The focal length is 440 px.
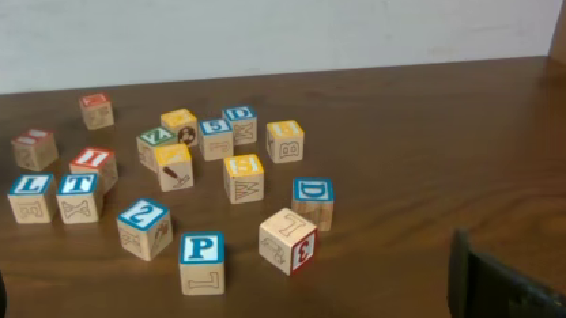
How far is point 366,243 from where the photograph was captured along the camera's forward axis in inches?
14.02

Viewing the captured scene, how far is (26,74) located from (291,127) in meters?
0.376

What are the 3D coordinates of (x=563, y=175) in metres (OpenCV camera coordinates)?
(0.256, 0.015, 0.443)

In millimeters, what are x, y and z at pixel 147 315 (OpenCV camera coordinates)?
(-89, 104, 286)

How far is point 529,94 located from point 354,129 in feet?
0.828

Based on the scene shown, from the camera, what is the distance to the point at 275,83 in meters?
0.603

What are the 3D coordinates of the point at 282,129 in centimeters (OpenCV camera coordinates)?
(-0.2, -2.9, 43.7)

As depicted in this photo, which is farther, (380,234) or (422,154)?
(422,154)

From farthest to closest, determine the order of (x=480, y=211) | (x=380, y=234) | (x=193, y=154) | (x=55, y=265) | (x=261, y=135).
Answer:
1. (x=261, y=135)
2. (x=193, y=154)
3. (x=480, y=211)
4. (x=380, y=234)
5. (x=55, y=265)

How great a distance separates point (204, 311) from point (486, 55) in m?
0.594

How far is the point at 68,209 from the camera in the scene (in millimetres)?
343

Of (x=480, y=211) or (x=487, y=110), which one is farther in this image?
(x=487, y=110)

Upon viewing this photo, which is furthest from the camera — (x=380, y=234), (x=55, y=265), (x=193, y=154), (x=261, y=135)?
(x=261, y=135)

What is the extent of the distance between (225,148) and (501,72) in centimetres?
43.5

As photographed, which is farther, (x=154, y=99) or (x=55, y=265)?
(x=154, y=99)

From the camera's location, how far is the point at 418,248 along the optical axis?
13.99 inches

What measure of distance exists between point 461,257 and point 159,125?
1.448 ft

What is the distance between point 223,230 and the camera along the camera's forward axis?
0.358 meters

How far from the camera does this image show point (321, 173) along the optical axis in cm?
43.1

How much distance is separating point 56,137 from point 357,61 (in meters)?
0.421

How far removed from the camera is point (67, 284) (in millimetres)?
301

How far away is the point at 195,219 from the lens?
1.202 feet

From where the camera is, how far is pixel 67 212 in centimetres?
34.4
